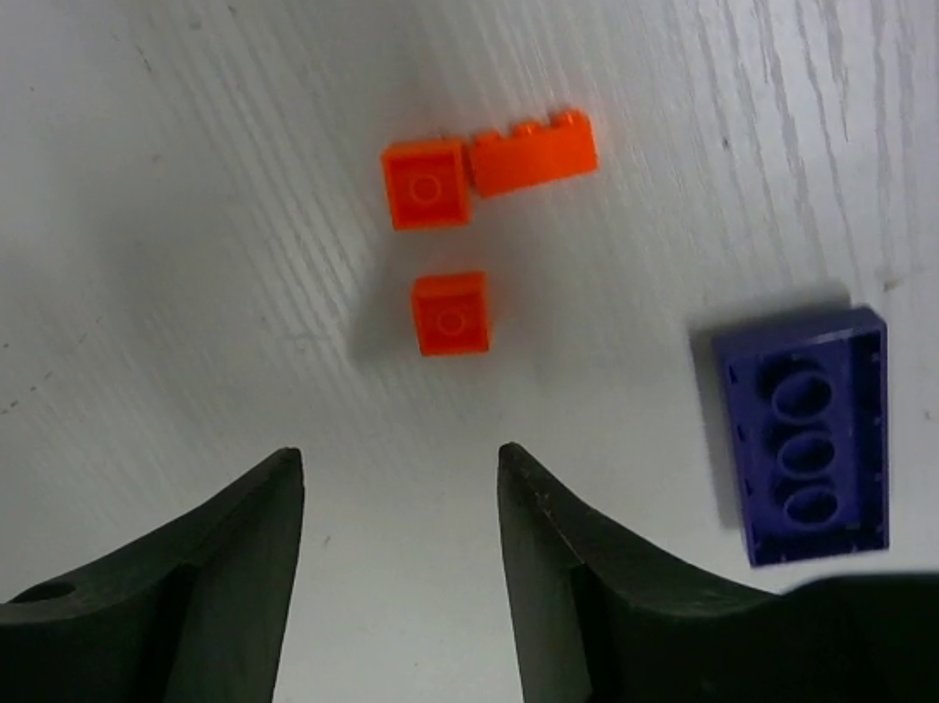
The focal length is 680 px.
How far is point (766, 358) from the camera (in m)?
0.142
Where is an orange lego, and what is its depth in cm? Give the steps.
Position in the image: (448, 303)
Edges: (448, 276), (455, 354)
Span in the image = √((455 − 448)² + (354 − 276)²) = 78 px
Real span ≈ 1.8 cm
Distance from the camera = focal length × real span ÷ span in the image = 680 × 1.8 ÷ 78 = 15.7 cm
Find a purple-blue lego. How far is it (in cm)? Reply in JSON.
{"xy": [803, 380], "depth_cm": 14.3}
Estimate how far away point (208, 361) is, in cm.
17.3
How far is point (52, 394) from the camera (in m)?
0.186
